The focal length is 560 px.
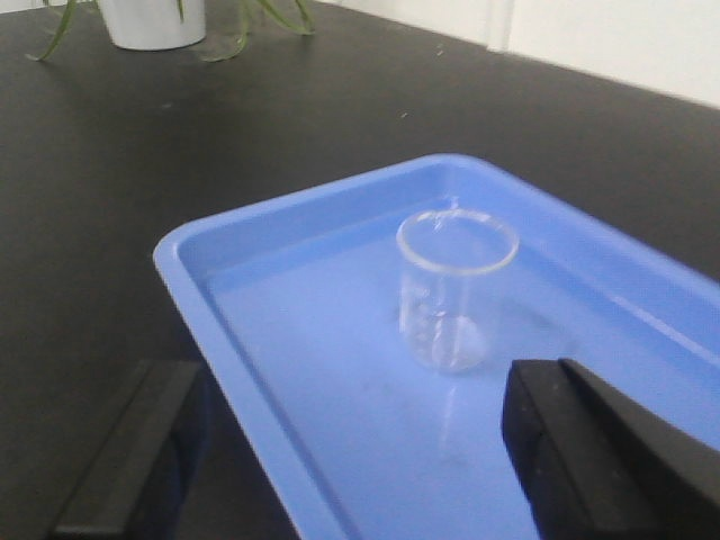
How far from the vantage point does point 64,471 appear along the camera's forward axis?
7.9 centimetres

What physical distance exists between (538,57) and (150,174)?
21.90 inches

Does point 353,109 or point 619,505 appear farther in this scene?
point 353,109

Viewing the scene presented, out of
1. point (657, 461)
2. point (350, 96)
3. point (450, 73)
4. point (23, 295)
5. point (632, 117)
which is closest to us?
point (657, 461)

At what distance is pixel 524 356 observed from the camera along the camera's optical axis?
308 mm

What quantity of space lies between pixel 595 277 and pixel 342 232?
0.17 meters

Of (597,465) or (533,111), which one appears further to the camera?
(533,111)

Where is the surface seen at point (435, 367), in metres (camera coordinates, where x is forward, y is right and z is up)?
(0.300, 0.042, -0.062)

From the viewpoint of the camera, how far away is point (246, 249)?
1.228 ft

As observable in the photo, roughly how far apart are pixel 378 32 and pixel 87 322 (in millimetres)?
766

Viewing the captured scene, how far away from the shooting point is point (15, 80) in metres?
0.74

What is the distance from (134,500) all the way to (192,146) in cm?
52.1

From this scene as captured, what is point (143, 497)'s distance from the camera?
79mm

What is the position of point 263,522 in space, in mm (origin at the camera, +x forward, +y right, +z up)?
(231, -39, -112)

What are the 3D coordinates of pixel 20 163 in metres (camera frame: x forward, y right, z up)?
(0.529, -0.319, 0.084)

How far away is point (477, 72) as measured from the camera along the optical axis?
2.508ft

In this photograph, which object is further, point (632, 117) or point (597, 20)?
point (597, 20)

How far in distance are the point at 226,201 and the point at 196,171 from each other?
6.8cm

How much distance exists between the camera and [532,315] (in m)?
0.34

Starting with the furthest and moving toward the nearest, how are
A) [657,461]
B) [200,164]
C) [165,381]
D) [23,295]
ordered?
[200,164] > [23,295] > [165,381] > [657,461]

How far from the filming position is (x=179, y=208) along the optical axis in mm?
454

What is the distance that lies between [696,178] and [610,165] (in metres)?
0.07

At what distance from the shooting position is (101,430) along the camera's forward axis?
89mm
